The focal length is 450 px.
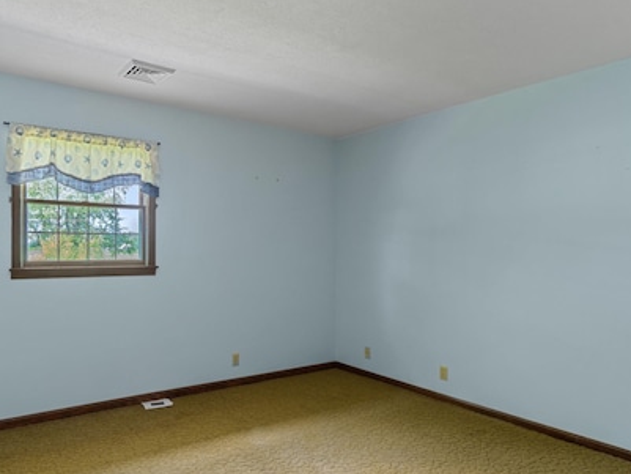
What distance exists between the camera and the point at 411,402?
400cm

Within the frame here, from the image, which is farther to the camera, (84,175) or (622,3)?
(84,175)

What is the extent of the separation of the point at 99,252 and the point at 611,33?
366 centimetres

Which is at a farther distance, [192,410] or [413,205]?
[413,205]

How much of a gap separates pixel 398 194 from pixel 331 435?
7.73 feet

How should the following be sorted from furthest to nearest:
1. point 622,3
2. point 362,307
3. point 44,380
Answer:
point 362,307 > point 44,380 > point 622,3

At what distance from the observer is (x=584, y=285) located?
11.0ft

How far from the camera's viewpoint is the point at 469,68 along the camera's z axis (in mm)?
3236

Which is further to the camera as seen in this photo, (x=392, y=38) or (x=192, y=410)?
(x=192, y=410)

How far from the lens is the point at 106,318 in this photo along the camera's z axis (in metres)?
3.38

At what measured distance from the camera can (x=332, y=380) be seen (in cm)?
456

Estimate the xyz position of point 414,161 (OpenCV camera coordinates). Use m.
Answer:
(0.90, -0.70, 4.42)

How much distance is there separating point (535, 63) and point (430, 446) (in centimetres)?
263

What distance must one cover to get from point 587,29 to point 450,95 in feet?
3.74

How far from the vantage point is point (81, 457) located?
257cm

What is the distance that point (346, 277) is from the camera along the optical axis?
499 centimetres

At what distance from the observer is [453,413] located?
3788 mm

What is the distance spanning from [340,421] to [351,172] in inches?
103

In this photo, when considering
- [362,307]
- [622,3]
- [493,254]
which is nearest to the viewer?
[622,3]

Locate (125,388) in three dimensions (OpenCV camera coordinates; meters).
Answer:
(-1.58, 1.25, 3.47)

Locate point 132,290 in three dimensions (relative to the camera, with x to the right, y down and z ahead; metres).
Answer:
(-1.53, 0.45, 3.55)

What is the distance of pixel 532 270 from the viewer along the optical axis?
362 cm

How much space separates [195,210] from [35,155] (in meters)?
1.38
